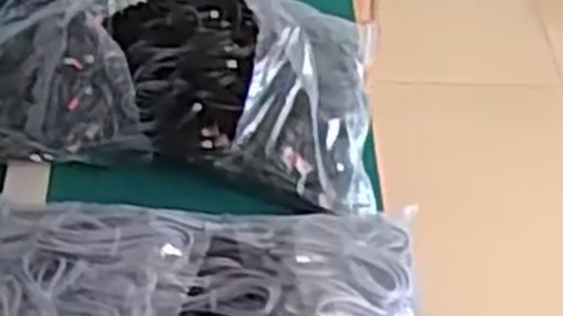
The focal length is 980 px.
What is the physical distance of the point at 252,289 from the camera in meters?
0.730

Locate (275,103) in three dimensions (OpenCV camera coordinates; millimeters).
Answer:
(-6, -47, 856)

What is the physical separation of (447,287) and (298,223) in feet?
3.876

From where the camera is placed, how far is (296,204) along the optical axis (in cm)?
85.1

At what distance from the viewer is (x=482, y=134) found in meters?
2.060

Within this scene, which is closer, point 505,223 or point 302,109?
point 302,109

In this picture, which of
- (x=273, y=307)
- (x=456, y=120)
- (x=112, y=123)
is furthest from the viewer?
(x=456, y=120)

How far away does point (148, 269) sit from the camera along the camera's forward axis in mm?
720

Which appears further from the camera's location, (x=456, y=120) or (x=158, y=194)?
(x=456, y=120)

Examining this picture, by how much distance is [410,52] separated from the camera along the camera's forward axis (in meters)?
2.201

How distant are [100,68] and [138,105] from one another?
0.048 m

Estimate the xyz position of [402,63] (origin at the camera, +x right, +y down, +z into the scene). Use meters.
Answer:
(0.264, -0.207, 2.169)

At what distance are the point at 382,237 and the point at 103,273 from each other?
21.7 centimetres

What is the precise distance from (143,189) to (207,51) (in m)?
0.141

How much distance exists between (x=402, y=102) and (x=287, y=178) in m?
1.277

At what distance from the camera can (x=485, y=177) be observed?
1.981 metres

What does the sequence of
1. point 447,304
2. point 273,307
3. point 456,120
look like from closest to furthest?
point 273,307 → point 447,304 → point 456,120

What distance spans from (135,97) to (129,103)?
3.1 cm

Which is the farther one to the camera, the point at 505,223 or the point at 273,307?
the point at 505,223

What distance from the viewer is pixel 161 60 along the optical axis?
0.887m

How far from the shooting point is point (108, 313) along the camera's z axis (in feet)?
2.303

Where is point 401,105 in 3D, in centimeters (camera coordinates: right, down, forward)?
(25.1, -11.1, 208.0)

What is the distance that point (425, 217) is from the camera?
1930mm
